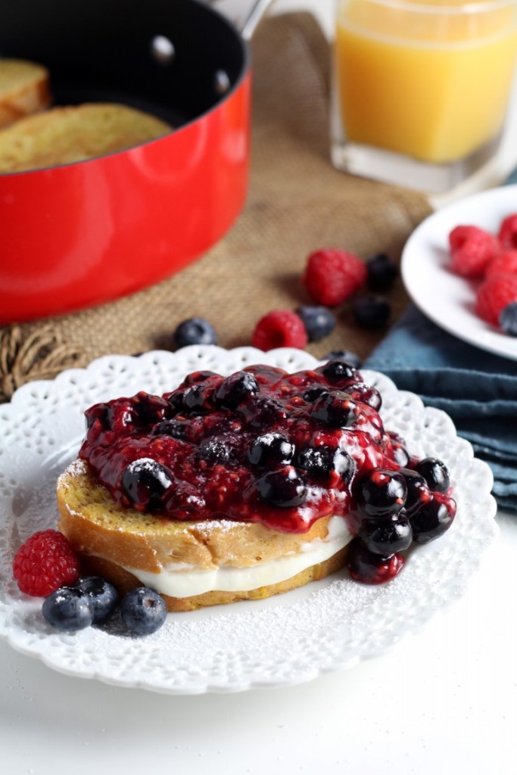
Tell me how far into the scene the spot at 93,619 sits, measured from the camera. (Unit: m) Somewhere near 0.464 m.
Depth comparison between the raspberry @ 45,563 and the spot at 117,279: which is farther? It would be the spot at 117,279.
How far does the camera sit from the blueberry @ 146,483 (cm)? Depth: 46.7 cm.
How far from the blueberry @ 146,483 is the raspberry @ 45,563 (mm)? The distance is about 40 mm.
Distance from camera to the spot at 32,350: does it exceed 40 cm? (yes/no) yes
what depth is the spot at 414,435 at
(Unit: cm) About 53.6 cm from the camera.
